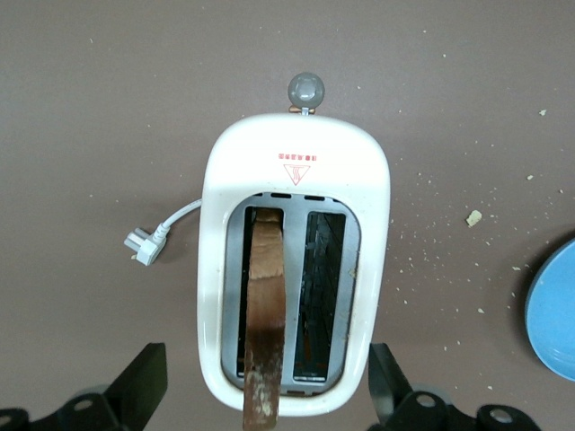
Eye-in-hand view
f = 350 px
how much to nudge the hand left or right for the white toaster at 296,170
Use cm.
Right: 1.4 centimeters
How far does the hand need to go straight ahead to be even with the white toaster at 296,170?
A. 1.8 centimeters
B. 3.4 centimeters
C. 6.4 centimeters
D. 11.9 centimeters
C
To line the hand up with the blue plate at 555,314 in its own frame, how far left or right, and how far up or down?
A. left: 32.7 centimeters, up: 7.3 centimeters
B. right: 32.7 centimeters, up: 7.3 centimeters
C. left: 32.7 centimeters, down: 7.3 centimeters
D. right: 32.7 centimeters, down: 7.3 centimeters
D
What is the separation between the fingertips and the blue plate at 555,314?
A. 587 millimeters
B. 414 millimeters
B
